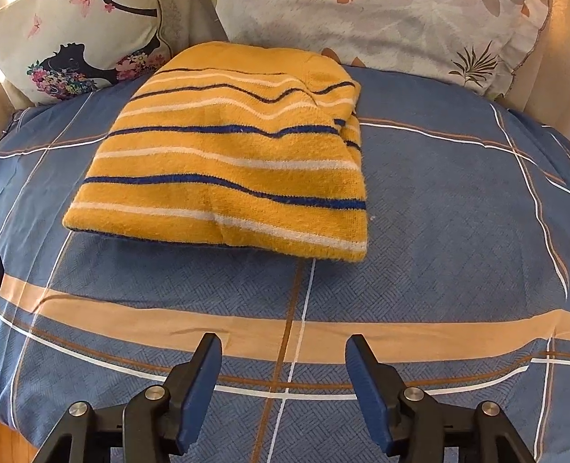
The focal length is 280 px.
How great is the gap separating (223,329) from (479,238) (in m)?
0.201

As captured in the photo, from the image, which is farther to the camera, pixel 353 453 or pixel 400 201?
pixel 400 201

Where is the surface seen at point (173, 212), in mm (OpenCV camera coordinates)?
(-66, -13, 153)

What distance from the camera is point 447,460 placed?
0.100 meters

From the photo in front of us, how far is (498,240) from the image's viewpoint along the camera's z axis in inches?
6.98

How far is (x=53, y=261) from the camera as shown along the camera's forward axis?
7.19 inches

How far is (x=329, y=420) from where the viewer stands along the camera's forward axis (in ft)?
0.404

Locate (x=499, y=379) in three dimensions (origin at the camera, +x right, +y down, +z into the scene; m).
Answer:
(0.145, 0.092, 0.121)

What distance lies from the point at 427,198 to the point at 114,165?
0.240m

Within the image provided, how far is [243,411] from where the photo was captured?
0.127 metres

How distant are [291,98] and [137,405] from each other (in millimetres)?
175

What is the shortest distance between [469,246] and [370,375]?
0.501 feet

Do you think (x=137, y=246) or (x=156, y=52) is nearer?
(x=137, y=246)

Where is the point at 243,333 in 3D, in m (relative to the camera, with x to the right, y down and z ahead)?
(-0.025, 0.059, 0.152)

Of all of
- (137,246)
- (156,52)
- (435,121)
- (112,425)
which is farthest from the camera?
(156,52)

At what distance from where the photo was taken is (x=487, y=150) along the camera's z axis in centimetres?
23.2

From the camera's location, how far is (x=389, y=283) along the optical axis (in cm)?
16.5

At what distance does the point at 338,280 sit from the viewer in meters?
0.168

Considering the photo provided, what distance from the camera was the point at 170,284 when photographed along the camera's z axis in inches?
6.70

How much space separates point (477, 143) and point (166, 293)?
0.328 meters

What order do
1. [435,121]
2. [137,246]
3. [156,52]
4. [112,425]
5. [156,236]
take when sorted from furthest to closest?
[156,52]
[435,121]
[137,246]
[156,236]
[112,425]

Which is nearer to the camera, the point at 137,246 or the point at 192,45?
the point at 137,246

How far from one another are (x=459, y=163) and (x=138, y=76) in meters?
0.475
